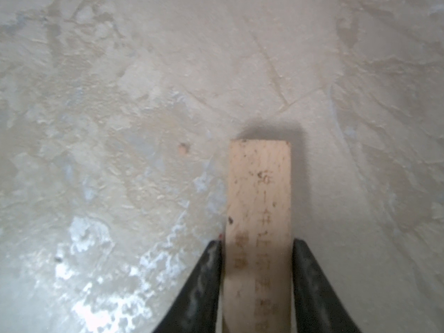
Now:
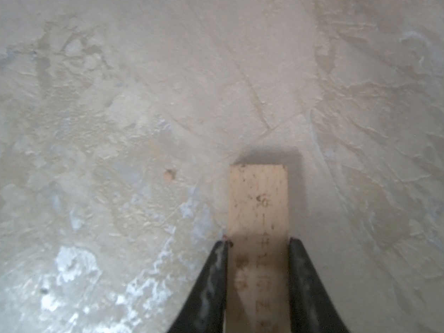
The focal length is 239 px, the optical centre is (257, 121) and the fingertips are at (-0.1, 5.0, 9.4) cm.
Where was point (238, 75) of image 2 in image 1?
[255, 47]
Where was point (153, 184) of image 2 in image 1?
[166, 157]
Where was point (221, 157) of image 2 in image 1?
[236, 132]
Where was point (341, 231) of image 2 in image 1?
[360, 212]
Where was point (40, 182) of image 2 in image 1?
[52, 151]
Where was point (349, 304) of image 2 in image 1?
[366, 286]
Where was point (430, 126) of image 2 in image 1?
out of view
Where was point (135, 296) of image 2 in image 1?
[148, 268]
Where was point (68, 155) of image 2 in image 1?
[80, 125]
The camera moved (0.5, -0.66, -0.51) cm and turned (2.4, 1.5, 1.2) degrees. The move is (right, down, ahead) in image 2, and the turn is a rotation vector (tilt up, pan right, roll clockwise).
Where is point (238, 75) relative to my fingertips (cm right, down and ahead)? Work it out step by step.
Match in image 1: (255, 47)
Lens distortion: small, but non-square pixels can throw off triangulation
Estimated depth ≈ 12.3 cm
Right of the camera ≈ -1.0 cm
Down from the camera ≈ -2.2 cm
Offset = (right, down, depth) - fingertips = (-1.0, -2.2, 12.3) - (-0.1, 5.0, 9.4) = (-0.9, -7.2, 2.9) cm
Between the fingers? no
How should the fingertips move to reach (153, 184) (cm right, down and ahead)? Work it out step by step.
Match in image 1: (166, 157)
Lens distortion: small, but non-square pixels can throw off triangulation
Estimated depth ≈ 10.8 cm
Right of the camera = (x - centre x) · depth / focal length = (153 - 257) · 10.8 / 239 = -4.7 cm
Down from the camera = (y - centre y) · depth / focal length = (184 - 121) · 10.8 / 239 = 2.8 cm
Offset = (right, down, depth) - fingertips = (-4.7, 2.8, 10.8) - (-0.1, 5.0, 9.4) = (-4.6, -2.2, 1.4) cm
Between the fingers? no
